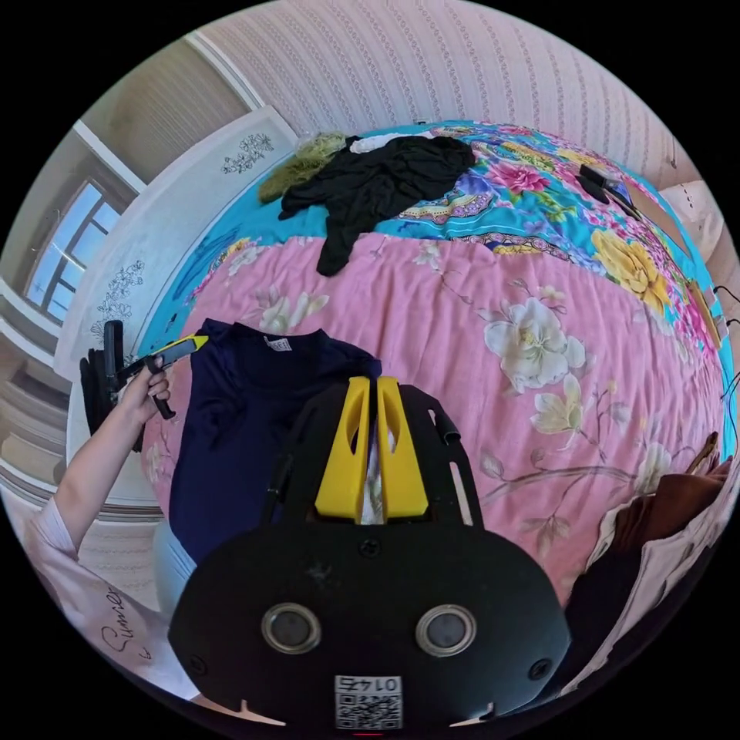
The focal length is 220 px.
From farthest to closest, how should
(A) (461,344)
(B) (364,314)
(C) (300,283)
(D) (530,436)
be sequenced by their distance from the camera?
(C) (300,283), (B) (364,314), (A) (461,344), (D) (530,436)

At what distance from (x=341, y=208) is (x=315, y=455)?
56.4 centimetres

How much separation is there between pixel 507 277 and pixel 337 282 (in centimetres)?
28.0

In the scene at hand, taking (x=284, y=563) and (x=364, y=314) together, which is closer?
(x=284, y=563)

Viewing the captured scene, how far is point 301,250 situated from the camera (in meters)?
0.442

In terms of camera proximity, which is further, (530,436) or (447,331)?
(447,331)

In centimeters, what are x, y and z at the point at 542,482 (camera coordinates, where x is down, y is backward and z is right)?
(11.8, -17.8, 19.7)

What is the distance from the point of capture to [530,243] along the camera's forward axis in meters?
0.273

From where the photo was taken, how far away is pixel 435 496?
0.199 ft

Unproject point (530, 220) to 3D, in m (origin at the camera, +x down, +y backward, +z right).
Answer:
(-0.314, -0.289, 0.329)

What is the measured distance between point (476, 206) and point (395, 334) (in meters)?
0.369

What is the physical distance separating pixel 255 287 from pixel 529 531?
0.661 meters

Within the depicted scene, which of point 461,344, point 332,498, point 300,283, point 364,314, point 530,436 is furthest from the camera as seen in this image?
point 300,283

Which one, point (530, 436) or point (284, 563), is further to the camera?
point (530, 436)

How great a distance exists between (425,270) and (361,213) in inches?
9.39

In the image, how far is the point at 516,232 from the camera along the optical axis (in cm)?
29.4

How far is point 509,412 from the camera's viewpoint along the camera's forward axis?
0.705 feet

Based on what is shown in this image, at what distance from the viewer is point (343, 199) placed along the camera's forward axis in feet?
1.422

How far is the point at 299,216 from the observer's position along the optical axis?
53.5cm

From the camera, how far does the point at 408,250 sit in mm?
344

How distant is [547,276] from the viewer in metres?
0.239

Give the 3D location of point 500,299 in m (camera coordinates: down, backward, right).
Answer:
(-0.105, -0.253, 0.183)

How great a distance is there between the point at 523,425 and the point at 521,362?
0.074 m
